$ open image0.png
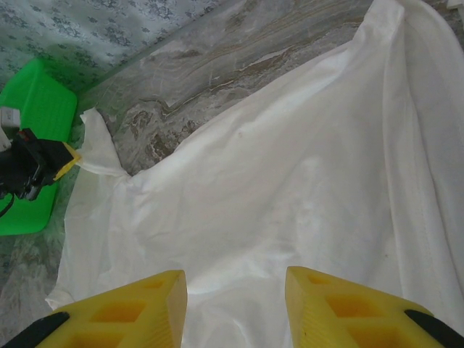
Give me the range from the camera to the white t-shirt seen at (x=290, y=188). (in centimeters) 25.9 centimetres
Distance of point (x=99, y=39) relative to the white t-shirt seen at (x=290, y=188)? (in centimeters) 47.7 centimetres
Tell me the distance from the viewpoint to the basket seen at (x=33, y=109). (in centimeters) 52.4 centimetres
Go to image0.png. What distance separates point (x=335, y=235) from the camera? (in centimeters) 22.4 centimetres
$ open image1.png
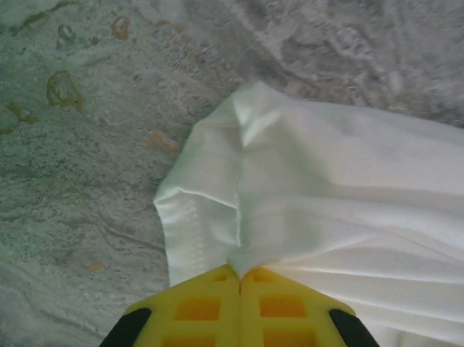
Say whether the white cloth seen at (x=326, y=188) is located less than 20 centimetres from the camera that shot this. yes
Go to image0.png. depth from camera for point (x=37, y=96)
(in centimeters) 53.2 centimetres
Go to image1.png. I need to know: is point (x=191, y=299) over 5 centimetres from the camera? yes
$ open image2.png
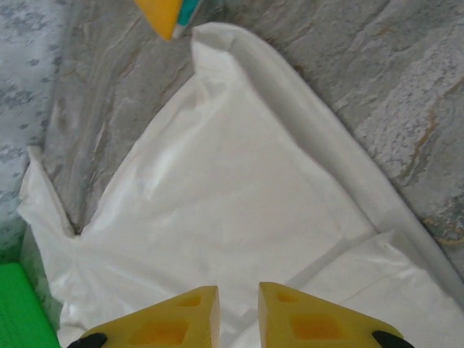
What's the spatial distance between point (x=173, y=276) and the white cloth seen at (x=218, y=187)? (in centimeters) 12.8 centimetres
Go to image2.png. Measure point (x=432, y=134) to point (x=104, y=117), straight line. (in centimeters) 32.3 centimetres
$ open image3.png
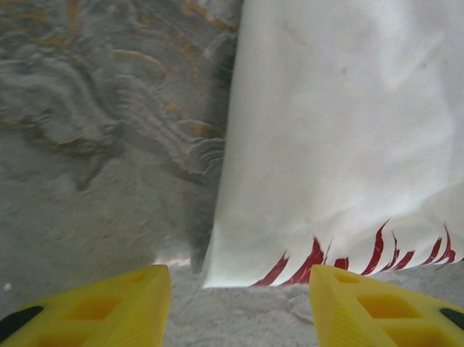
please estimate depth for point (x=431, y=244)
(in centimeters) 16.0 centimetres
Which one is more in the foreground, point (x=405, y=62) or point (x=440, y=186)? point (x=405, y=62)
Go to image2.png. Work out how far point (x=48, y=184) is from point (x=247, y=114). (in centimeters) 40.2 centimetres
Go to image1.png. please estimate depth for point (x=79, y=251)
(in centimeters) 12.4 centimetres
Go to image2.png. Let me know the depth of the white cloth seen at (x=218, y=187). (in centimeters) 27.0 centimetres
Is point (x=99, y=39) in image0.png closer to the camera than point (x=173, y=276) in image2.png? no
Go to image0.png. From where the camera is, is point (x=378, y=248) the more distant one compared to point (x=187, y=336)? no
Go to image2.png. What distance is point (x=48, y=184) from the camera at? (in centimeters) 49.6 centimetres
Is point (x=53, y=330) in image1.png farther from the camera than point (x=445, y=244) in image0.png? no
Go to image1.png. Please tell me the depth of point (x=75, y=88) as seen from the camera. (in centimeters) 11.3 centimetres
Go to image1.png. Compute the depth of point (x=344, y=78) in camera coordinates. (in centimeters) 12.3 centimetres
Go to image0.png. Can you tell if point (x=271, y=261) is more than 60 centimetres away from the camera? no
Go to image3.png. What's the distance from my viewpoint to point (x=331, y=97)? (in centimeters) 10.6 centimetres
